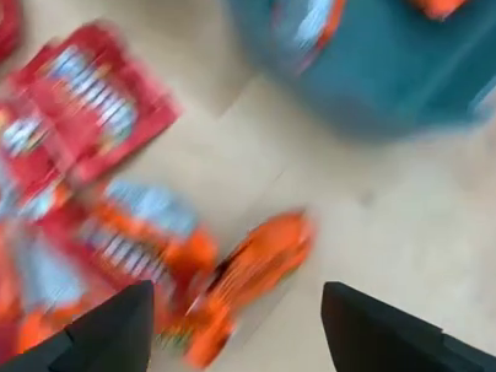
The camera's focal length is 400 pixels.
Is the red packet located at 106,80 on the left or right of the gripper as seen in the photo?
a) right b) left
b)
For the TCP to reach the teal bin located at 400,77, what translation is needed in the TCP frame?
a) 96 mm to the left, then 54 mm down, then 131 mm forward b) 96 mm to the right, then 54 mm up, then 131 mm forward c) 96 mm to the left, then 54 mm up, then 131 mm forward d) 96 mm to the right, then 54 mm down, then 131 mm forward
b)
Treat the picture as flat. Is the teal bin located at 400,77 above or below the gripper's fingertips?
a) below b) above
b)
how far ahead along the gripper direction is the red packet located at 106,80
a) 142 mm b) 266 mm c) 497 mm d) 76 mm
a)
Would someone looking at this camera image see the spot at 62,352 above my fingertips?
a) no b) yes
a)
